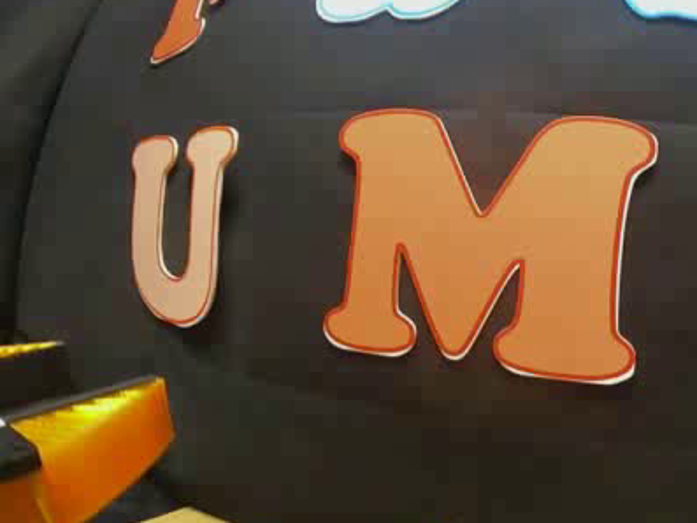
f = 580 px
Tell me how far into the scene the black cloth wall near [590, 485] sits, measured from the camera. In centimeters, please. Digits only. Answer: 50.8
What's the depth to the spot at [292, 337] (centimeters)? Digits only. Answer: 69.2
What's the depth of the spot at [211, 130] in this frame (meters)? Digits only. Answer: 0.762
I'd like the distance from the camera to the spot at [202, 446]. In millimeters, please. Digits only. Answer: 787
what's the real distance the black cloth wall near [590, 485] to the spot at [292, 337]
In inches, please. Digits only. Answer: 15.7
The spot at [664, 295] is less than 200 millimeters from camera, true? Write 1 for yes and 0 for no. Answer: 0
